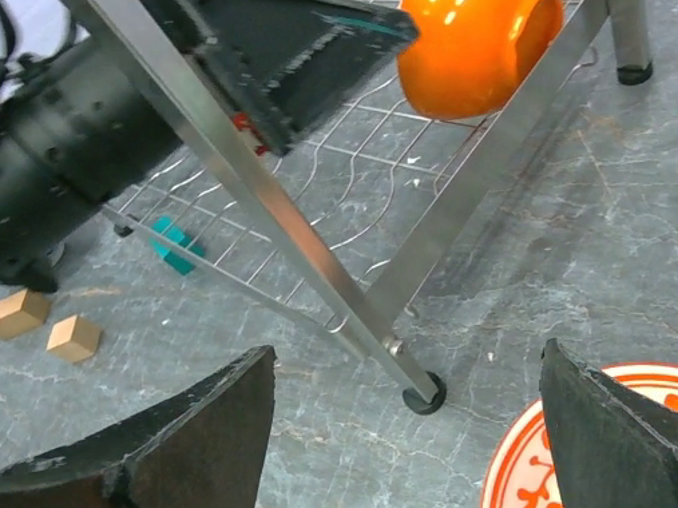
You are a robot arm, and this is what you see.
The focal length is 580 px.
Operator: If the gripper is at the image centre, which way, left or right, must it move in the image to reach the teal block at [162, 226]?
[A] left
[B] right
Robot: A
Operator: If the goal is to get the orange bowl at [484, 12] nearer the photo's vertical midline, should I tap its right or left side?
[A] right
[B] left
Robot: A
